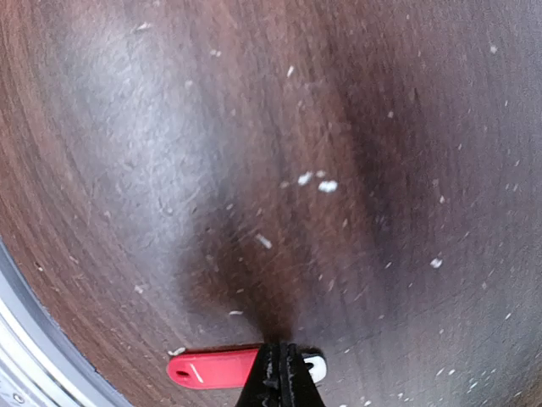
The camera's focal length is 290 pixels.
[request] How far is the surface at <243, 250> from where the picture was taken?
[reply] 8.3 cm
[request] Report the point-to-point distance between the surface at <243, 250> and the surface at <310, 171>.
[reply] 3.0 cm
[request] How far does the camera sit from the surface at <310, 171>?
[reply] 7.6 cm
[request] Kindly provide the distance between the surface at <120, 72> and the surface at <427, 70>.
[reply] 8.4 cm
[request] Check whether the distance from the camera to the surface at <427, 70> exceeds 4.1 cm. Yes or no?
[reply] yes
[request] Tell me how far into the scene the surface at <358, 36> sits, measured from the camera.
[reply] 6.4 cm
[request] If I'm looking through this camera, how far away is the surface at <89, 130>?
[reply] 6.8 cm
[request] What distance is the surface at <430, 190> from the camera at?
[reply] 7.9 cm
